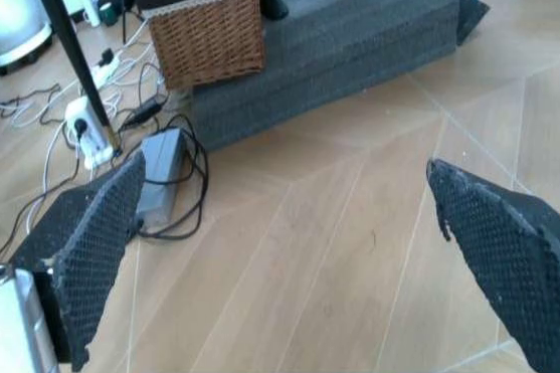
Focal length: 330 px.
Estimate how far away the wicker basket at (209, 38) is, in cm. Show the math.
Actual size ≈ 28.4 cm
Endpoints: (156, 50), (261, 27)
Size in pixels = √((261 − 156)² + (50 − 27)²) = 107 px
Distance = focal length × actual size / size in pixels = 330 × 28.4 / 107 = 87.6 cm
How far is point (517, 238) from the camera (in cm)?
8.7
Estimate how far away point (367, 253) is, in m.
0.622
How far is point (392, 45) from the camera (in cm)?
89.2
